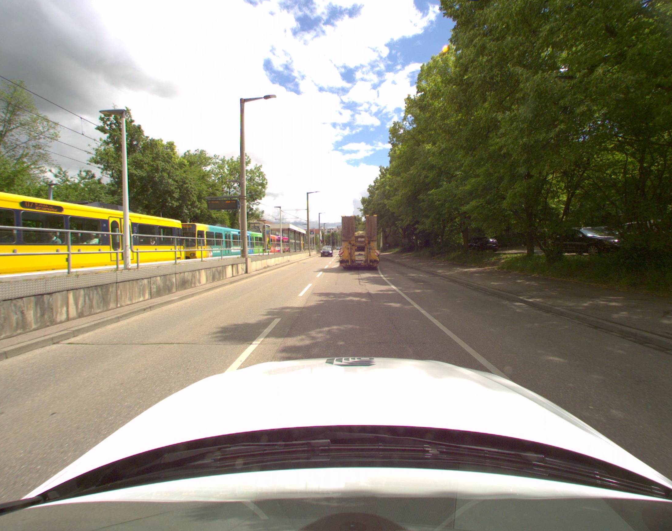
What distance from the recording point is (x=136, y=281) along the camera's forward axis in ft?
25.5

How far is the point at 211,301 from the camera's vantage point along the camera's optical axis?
8542 mm

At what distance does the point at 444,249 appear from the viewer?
27.4 meters

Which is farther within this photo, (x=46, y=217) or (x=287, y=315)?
(x=46, y=217)

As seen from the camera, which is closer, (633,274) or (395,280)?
(633,274)

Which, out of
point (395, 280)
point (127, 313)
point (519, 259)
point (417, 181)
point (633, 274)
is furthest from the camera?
point (417, 181)

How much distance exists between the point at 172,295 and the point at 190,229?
1513 centimetres

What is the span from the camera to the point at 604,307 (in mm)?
6322

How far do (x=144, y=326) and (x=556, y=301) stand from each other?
9174mm

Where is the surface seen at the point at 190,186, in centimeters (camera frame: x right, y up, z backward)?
(-1333, 721, -2732)

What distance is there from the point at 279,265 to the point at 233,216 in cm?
2843

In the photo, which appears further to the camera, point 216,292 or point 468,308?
point 216,292

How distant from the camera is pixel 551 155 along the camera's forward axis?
5.99 meters

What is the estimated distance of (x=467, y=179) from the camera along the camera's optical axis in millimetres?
13539

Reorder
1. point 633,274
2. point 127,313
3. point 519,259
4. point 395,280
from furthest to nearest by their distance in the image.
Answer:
point 519,259 > point 395,280 > point 633,274 > point 127,313

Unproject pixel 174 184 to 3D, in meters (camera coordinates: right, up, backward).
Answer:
(-13.52, 6.73, -25.04)

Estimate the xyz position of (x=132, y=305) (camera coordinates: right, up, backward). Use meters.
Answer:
(-4.80, -0.92, -7.28)

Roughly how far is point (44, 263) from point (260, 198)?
138 feet

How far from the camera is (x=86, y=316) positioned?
246 inches

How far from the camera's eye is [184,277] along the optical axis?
10048 millimetres

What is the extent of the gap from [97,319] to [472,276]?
12535 millimetres

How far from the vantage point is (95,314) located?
6.48 m

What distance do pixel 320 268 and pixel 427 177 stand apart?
361 inches
